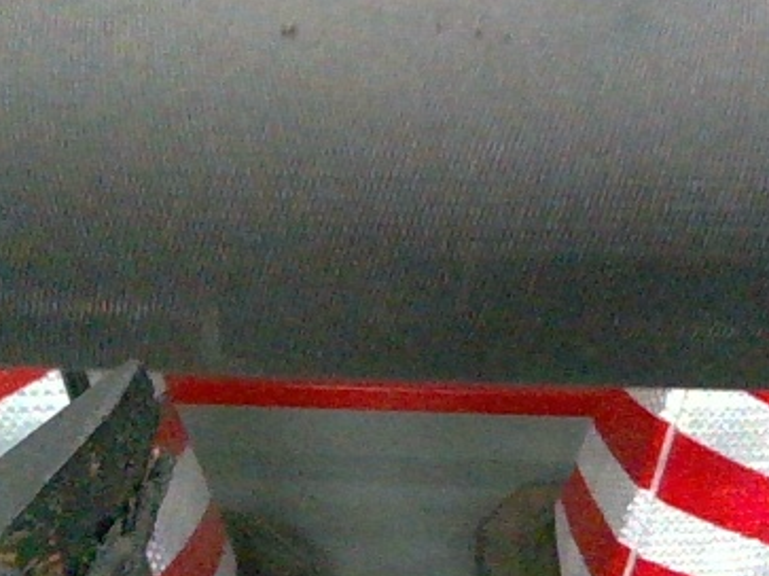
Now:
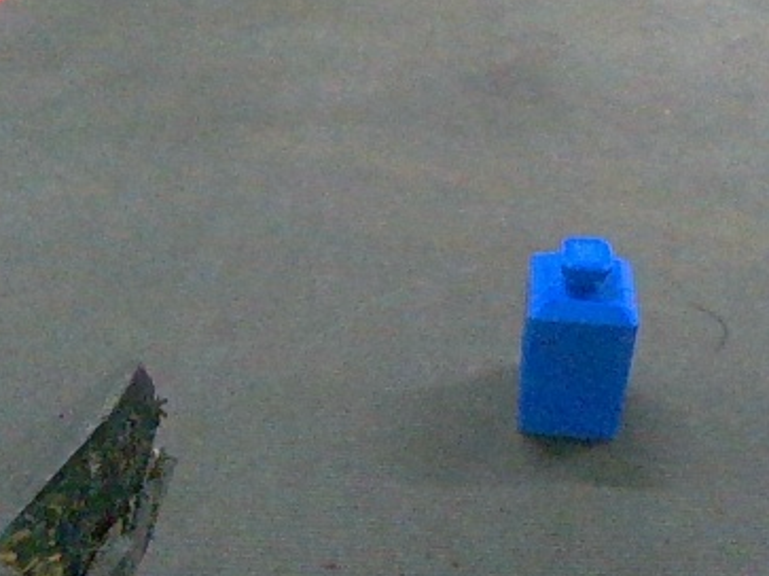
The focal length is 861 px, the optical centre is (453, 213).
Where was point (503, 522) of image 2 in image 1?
[547, 8]
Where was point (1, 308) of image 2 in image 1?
out of view
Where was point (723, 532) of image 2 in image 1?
out of view
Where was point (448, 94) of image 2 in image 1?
out of view
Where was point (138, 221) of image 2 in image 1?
out of view
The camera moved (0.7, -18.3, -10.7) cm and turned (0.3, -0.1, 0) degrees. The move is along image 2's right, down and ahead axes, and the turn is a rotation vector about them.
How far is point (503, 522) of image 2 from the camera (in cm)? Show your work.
In image 1: (547, 8)
Lens distortion: small
Corrected for the turn = (547, 8) rotated by (-0.3, 0.1, 0) degrees = (548, 13)
Shift in y = 13 - 522 = -509 px
Pixels from centre = 13 - 213 = -200 px
Depth = (focal length * move down - pixels from centre * move ahead) / shift = (861 * (-18.3) - (-200) * (-10.7)) / (-509) = (-15756.3 - 2140) / (-509) = -17896.3 / (-509) = 35.2 cm
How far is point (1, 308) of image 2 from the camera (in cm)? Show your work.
In image 1: out of view, so can't triangulate
Depth by eye ≈ 45.5 cm
